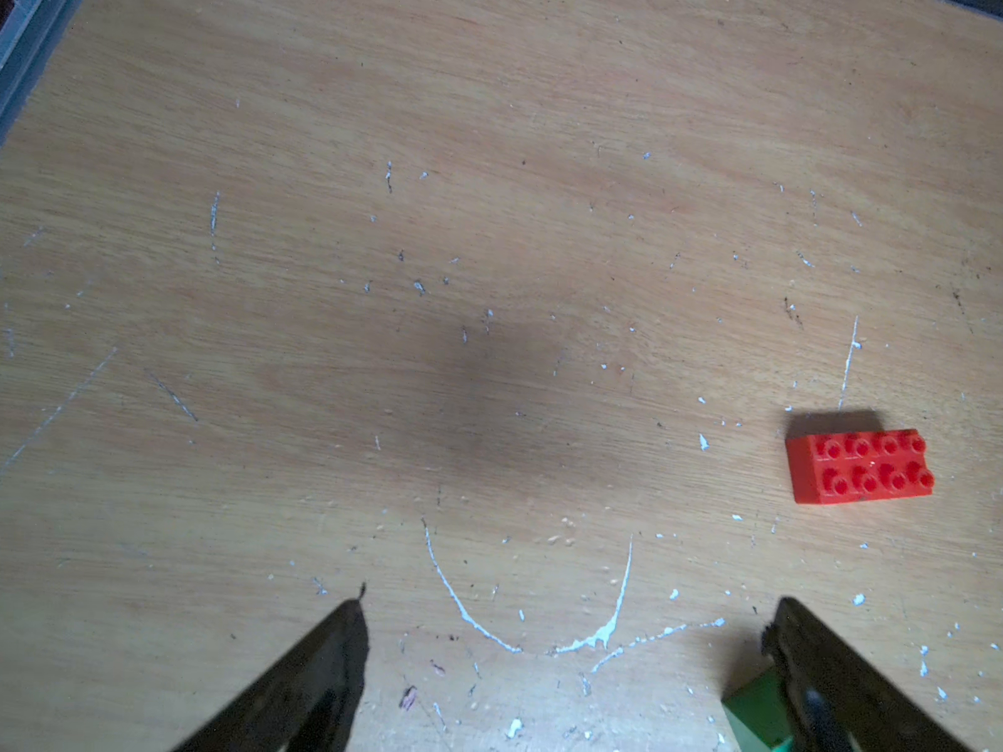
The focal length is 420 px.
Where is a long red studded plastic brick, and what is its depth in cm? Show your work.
Position in the image: (844, 468)
Opposite edges: (790, 472), (925, 460)
Apparent span = √((925 - 790)² + (472 - 460)²) = 136 px
Physical span ≈ 6.8 cm
Depth = focal length × physical span / apparent span = 420 × 6.8 / 136 = 21.0 cm
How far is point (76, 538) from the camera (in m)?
0.173
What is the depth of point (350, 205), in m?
0.221
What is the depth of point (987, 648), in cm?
22.2
